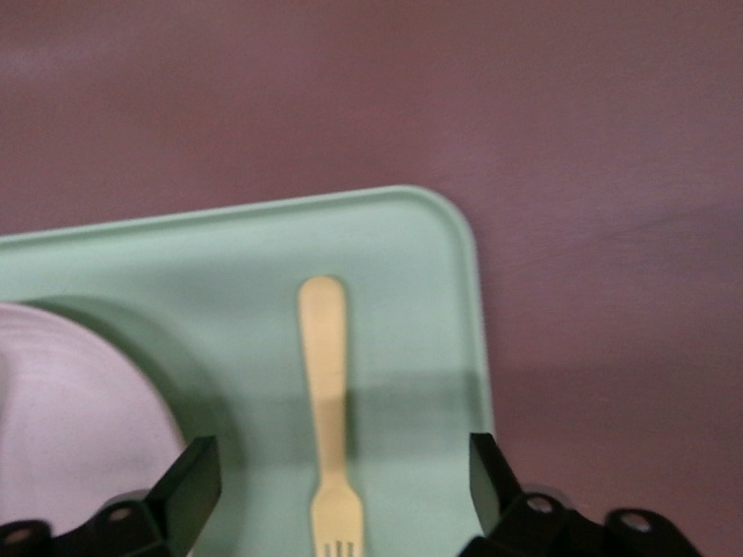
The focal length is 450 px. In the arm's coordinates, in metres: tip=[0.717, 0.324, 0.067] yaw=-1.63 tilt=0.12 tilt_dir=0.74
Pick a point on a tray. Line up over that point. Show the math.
Tray: pixel (192, 293)
Where the gripper would land: (362, 395)
Error right in the image ~ -0.086 m
Error up in the image ~ 0.053 m
Image right, in the arm's axes = (cos(yaw), sin(yaw)) = (cos(-1.63), sin(-1.63)) = (-0.059, -0.998)
Image up, in the arm's axes = (-sin(yaw), cos(yaw)) = (0.998, -0.059)
Move = error right * image right + error up * image up = -0.086 * (-0.059, -0.998) + 0.053 * (0.998, -0.059) = (0.058, 0.083) m
New position = tip + move = (0.717, 0.324) + (0.058, 0.083) = (0.775, 0.407) m
Length of the move = sqrt(0.058**2 + 0.083**2) = 0.101 m
Already lined up (within 0.02 m)? 0.101 >= 0.02, so no
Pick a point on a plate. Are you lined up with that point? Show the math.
Plate: pixel (91, 435)
Where the gripper would land: (362, 395)
Error right in the image ~ -0.144 m
Error up in the image ~ -0.022 m
Image right, in the arm's axes = (cos(yaw), sin(yaw)) = (cos(-1.63), sin(-1.63)) = (-0.059, -0.998)
Image up, in the arm's axes = (-sin(yaw), cos(yaw)) = (0.998, -0.059)
Move = error right * image right + error up * image up = -0.144 * (-0.059, -0.998) + (-0.022) * (0.998, -0.059) = (-0.013, 0.145) m
New position = tip + move = (0.717, 0.324) + (-0.013, 0.145) = (0.704, 0.469) m
Length of the move = sqrt((-0.013)**2 + 0.145**2) = 0.146 m
Lined up (within 0.02 m)? 0.146 >= 0.02, so no
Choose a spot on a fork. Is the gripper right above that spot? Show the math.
Fork: pixel (337, 511)
Where the gripper would land: (362, 395)
Error right in the image ~ -0.014 m
Error up in the image ~ -0.059 m
Image right, in the arm's axes = (cos(yaw), sin(yaw)) = (cos(-1.63), sin(-1.63)) = (-0.059, -0.998)
Image up, in the arm's axes = (-sin(yaw), cos(yaw)) = (0.998, -0.059)
Move = error right * image right + error up * image up = -0.014 * (-0.059, -0.998) + (-0.059) * (0.998, -0.059) = (-0.058, 0.017) m
New position = tip + move = (0.717, 0.324) + (-0.058, 0.017) = (0.659, 0.341) m
Length of the move = sqrt((-0.058)**2 + 0.017**2) = 0.060 m
Lined up (within 0.02 m)? 0.060 >= 0.02, so no
